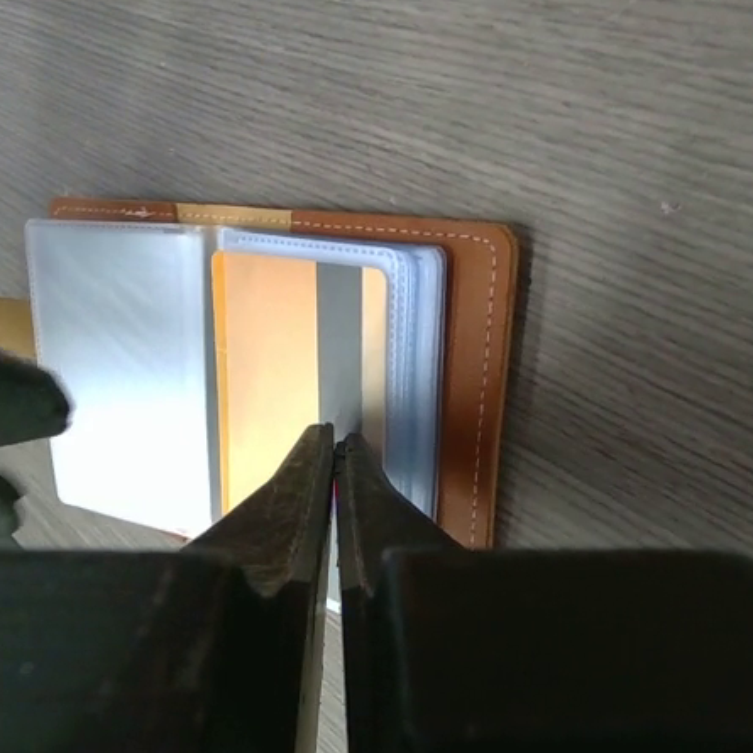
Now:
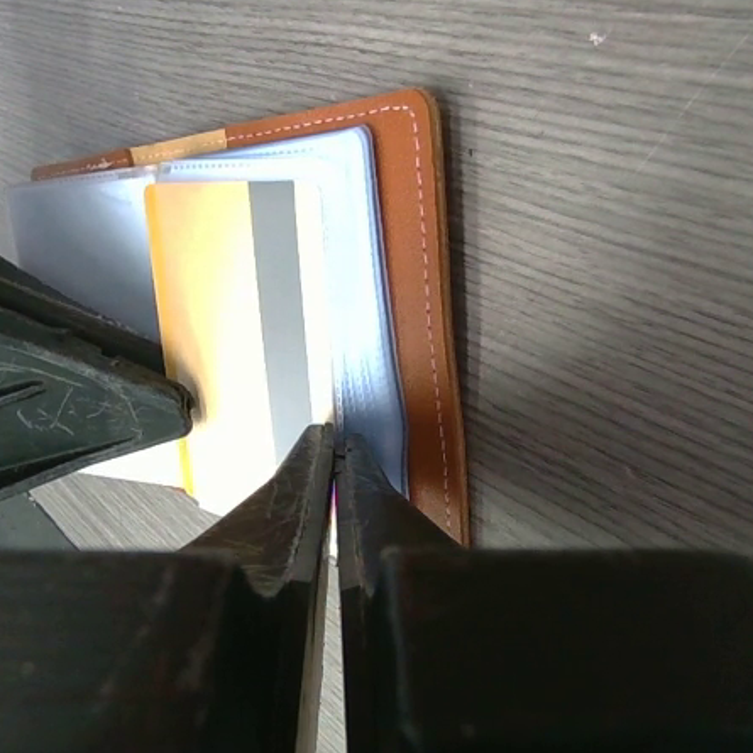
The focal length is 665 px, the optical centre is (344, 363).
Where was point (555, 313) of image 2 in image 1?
[597, 440]
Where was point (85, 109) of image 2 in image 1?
[109, 151]
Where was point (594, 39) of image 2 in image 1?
[665, 208]
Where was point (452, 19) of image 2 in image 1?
[526, 158]
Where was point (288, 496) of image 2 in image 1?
on the gripper
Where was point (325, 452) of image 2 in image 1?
on the gripper
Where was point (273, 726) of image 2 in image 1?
on the gripper
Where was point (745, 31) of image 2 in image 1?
out of view
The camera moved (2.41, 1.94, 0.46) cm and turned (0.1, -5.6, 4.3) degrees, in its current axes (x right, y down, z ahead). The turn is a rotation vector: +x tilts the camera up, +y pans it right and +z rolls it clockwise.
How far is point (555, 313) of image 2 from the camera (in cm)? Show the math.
In image 1: (597, 440)
Lens distortion: small
Without the rotation = (597, 440) rotated by (-0.1, 5.6, -4.3) degrees = (680, 422)
Disparity in x = 680 - 555 = 125 px
Pixels from centre = 680 - 344 = 336 px
Depth = (focal length * move right - pixels from centre * move ahead) / disparity = (665 * 2.41 - 336 * 0.46) / 125 = (1602.65 - 154.56) / 125 = 1448.09 / 125 = 11.6 cm
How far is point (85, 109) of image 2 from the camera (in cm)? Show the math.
In image 1: (109, 151)
Lens distortion: small
Without the rotation = (109, 151) rotated by (-0.1, 5.6, -4.3) degrees = (165, 174)
Disparity in x = 165 - 85 = 80 px
Pixels from centre = 165 - 344 = -179 px
Depth = (focal length * move right - pixels from centre * move ahead) / disparity = (665 * 2.41 - (-179) * 0.46) / 80 = (1602.65 - (-82.34)) / 80 = 1684.99 / 80 = 21.1 cm
